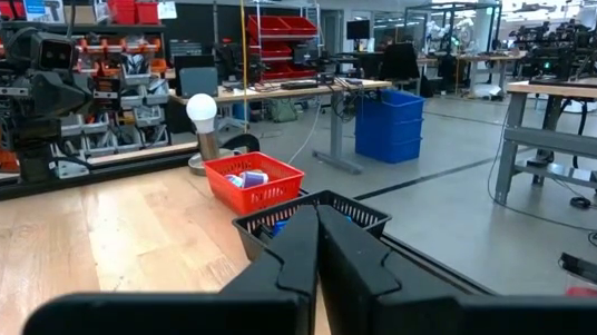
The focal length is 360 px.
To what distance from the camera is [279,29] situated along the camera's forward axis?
4682mm

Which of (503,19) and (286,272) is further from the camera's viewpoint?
(503,19)

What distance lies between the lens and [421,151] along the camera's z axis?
361.8 cm

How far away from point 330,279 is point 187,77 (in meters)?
2.294

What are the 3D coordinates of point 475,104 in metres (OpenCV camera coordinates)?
(2.647, -0.958, 5.533)

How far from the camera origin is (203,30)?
4362 millimetres

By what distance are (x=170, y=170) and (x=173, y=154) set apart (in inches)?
3.16

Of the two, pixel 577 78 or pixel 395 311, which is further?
pixel 577 78

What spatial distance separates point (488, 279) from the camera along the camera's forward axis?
5.732 feet

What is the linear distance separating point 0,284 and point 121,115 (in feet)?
6.635

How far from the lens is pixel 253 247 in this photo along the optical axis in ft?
1.300

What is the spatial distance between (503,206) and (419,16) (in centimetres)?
384.9

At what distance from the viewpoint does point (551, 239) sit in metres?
2.091

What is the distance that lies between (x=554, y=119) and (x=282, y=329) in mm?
3192

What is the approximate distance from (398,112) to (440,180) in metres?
0.684

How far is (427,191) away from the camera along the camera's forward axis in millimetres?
2744

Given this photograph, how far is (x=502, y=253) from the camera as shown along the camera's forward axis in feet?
6.430

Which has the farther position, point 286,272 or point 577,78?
point 577,78

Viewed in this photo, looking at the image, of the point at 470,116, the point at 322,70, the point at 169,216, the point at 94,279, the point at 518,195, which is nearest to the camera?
the point at 94,279

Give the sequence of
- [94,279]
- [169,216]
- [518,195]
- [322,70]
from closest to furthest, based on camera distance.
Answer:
[94,279] < [169,216] < [518,195] < [322,70]

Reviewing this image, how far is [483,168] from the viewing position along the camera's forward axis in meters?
3.195

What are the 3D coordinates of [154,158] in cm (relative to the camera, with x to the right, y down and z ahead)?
(-32.1, -2.0, 78.5)

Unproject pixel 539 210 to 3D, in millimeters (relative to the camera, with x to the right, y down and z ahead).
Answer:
(1568, 282, 2432)
